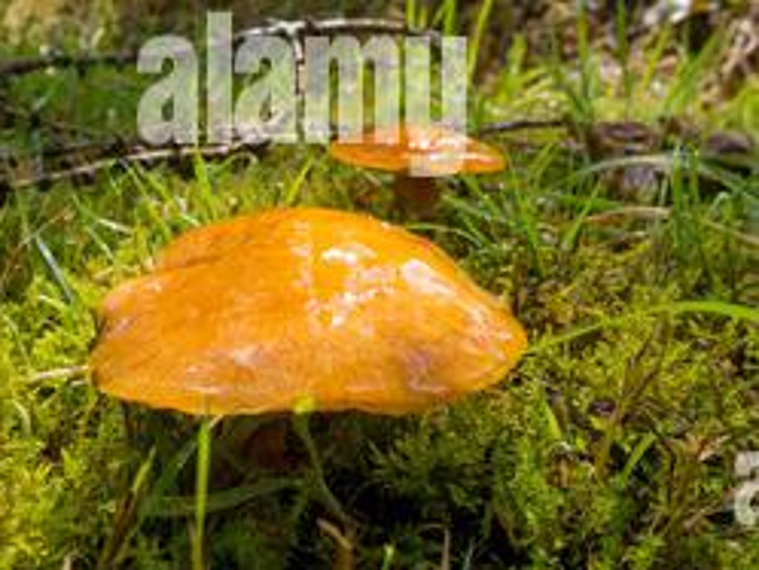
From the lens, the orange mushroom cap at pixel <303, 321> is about 13 inches away.
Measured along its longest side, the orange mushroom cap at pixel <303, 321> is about 4 inches.
